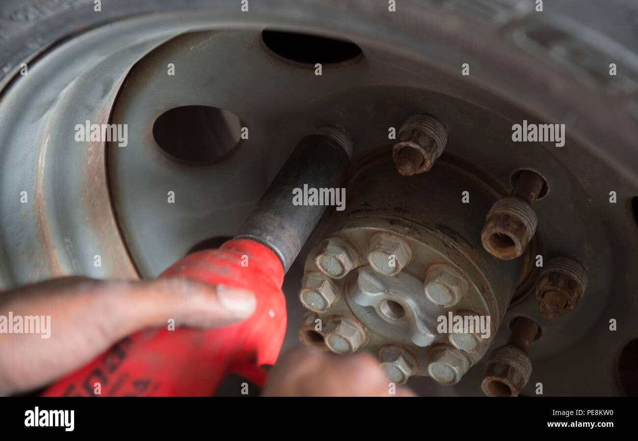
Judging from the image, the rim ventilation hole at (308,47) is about 9.7 cm long.
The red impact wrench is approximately 8.9 cm in width.
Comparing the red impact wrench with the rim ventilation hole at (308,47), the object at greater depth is the rim ventilation hole.
